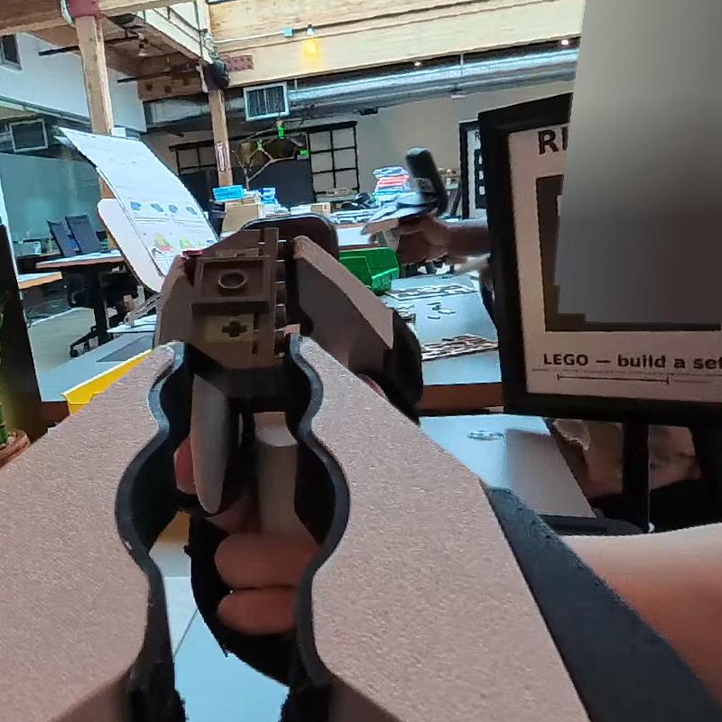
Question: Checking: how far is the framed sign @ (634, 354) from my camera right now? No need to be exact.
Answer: Approx. 74 centimetres

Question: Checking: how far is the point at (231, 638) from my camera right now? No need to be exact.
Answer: Approx. 23 centimetres

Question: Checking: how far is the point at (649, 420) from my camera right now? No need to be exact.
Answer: Approx. 75 centimetres

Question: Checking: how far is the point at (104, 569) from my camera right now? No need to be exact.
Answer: Approx. 8 centimetres

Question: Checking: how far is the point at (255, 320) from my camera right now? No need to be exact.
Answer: Approx. 15 centimetres

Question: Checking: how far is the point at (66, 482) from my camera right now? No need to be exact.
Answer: Approx. 9 centimetres

